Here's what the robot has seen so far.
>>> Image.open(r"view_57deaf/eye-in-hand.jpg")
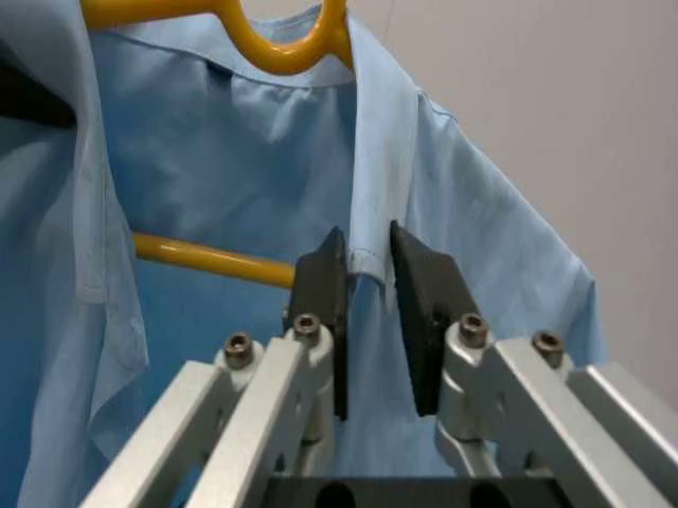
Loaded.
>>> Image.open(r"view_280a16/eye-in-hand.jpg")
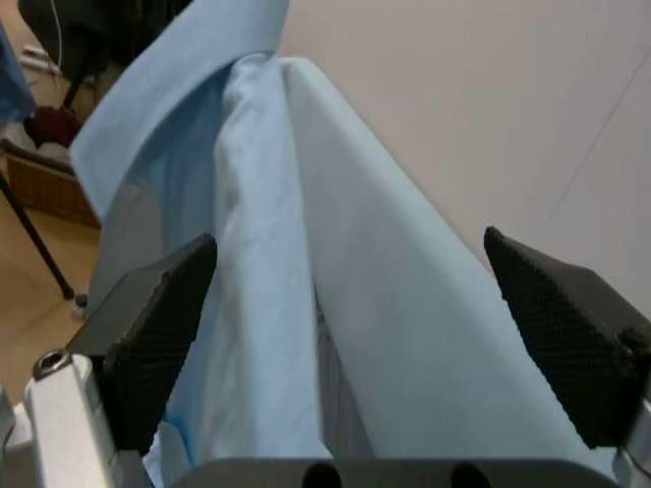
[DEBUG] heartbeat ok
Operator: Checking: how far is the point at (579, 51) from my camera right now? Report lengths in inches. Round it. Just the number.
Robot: 21
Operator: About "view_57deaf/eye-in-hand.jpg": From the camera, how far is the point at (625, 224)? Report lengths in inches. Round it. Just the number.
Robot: 20
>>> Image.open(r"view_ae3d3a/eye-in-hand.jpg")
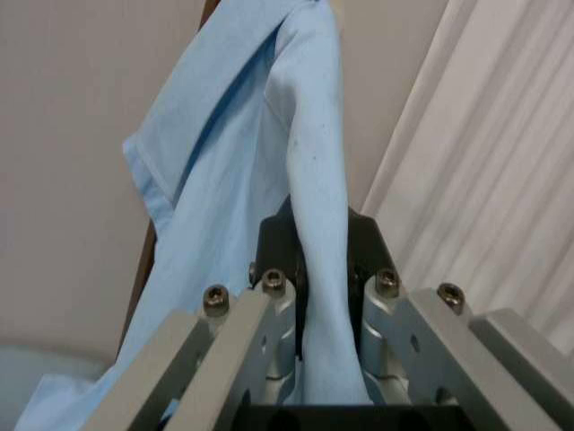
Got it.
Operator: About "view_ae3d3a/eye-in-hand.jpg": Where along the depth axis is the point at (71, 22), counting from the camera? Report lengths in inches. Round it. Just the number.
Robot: 15
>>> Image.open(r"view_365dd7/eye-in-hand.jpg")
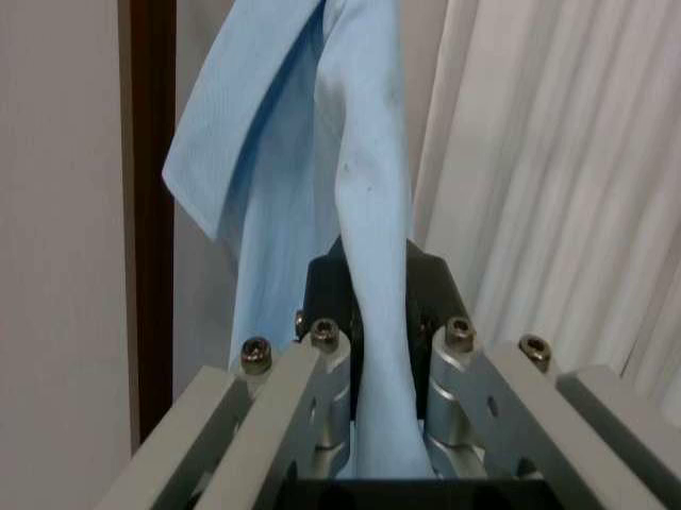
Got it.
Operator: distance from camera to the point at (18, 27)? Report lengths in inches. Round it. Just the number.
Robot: 12
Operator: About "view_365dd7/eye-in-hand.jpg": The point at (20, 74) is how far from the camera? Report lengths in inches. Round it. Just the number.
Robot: 12
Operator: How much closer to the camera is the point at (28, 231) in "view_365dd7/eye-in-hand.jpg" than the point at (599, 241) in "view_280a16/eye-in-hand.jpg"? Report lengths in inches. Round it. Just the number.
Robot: 6
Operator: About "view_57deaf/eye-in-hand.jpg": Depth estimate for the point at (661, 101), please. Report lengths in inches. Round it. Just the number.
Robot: 19
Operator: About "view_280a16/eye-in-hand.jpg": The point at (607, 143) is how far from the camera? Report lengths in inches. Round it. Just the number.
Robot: 19
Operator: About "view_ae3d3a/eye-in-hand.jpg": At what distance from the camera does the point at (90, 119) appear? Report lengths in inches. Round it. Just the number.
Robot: 17
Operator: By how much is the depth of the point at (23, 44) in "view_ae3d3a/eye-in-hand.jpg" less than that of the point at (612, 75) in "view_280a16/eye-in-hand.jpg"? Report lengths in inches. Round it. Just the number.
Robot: 4
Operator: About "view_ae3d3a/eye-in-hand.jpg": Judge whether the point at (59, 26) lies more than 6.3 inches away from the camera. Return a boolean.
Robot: True
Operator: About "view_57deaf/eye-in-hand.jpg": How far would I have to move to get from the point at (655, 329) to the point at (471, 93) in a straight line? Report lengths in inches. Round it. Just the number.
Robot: 15
